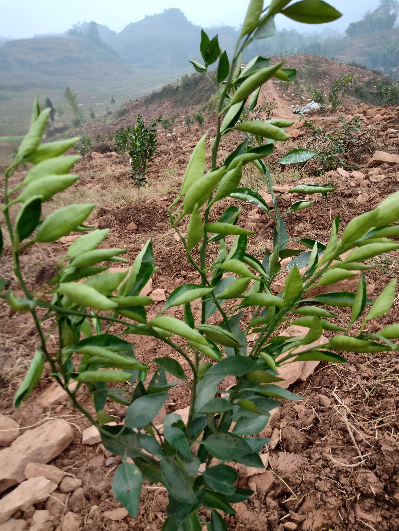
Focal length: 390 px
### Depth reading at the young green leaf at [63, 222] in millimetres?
342

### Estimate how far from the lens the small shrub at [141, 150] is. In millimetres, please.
2827

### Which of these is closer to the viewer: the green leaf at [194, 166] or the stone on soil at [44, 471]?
green leaf

